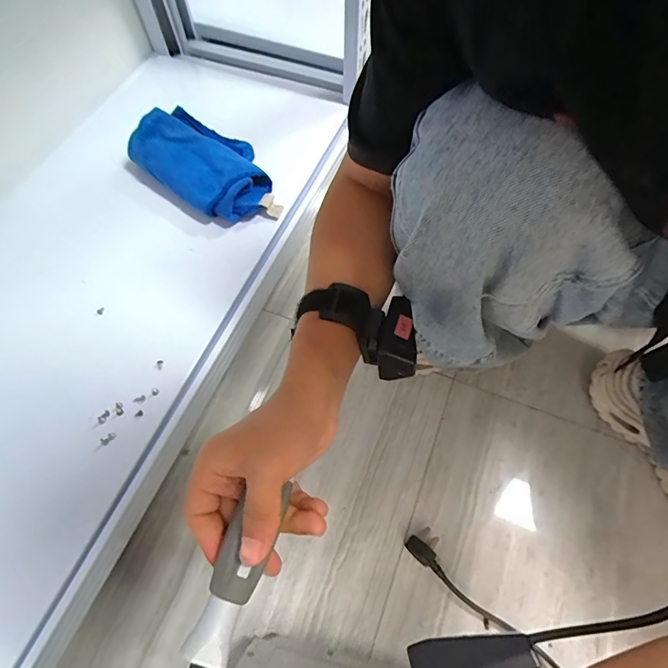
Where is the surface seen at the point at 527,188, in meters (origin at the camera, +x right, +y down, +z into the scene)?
(0.100, -0.075, 0.217)

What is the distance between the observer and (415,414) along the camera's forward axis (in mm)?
603

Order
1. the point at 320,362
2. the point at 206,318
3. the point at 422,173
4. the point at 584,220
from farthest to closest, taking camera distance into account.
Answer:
the point at 206,318 > the point at 320,362 > the point at 422,173 > the point at 584,220

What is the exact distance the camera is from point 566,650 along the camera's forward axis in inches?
18.74

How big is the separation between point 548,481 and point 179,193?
2.070ft

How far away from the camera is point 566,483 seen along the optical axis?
563 millimetres

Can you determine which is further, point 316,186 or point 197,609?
point 316,186

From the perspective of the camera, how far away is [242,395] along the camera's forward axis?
24.43 inches

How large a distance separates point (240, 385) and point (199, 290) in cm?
16.1

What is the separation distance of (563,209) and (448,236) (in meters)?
0.061

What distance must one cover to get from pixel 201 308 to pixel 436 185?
511mm

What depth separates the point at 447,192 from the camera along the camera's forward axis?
9.48 inches

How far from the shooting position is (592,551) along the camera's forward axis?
0.526 metres

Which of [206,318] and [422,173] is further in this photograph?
[206,318]

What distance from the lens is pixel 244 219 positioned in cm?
58.4

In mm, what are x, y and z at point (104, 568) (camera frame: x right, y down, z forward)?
(-233, 238, 429)

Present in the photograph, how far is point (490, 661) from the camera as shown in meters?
0.233

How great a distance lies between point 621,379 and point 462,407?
20.8 centimetres

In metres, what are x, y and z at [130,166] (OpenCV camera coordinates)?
(-0.300, -0.247, 0.621)

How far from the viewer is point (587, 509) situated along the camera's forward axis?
1.802 feet

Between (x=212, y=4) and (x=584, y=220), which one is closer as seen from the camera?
(x=584, y=220)

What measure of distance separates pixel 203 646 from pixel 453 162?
0.303 metres

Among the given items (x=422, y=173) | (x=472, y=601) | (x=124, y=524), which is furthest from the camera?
(x=472, y=601)
